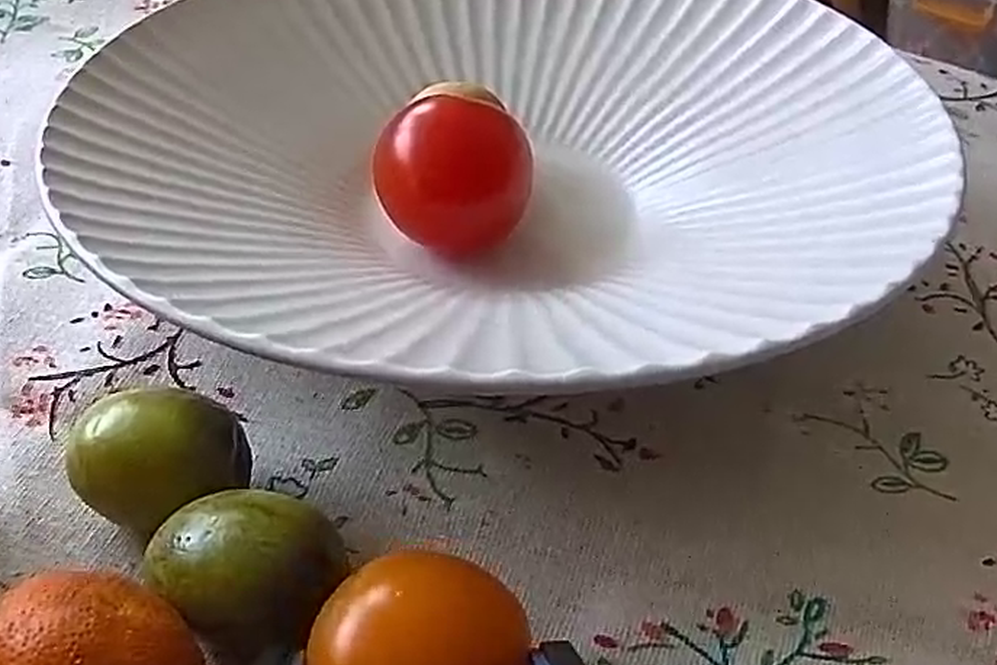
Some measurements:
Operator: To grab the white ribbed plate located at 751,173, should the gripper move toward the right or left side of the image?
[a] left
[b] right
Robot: [b]
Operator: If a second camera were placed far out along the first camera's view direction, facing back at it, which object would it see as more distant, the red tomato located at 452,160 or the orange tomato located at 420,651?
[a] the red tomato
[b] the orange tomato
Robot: [b]
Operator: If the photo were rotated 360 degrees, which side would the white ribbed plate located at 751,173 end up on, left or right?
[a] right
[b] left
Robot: [a]
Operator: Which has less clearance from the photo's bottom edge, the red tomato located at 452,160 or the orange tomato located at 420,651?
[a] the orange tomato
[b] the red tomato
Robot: [a]
